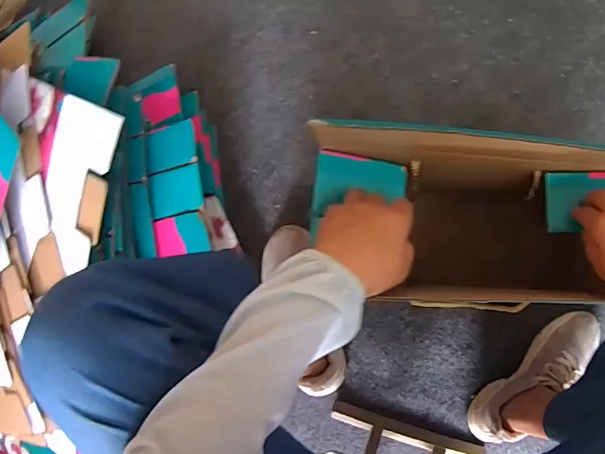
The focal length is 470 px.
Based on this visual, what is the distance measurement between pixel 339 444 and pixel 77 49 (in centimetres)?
68.8

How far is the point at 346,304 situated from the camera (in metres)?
0.32

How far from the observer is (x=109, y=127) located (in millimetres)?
435

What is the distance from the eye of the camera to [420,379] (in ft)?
2.19

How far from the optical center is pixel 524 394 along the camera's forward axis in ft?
1.86

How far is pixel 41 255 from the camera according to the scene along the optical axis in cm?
48.0

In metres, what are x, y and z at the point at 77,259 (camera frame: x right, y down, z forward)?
(-0.246, 0.033, 0.465)

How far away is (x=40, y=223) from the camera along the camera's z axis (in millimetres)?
473

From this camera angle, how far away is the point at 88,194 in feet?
1.49

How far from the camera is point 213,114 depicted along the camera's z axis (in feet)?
2.50

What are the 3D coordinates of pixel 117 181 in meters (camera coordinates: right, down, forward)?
(-0.252, -0.058, 0.595)

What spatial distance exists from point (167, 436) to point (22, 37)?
1.564 feet

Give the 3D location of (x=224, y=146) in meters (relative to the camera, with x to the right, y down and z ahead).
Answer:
(-0.132, -0.130, 0.762)

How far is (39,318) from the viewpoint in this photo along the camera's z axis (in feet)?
0.99
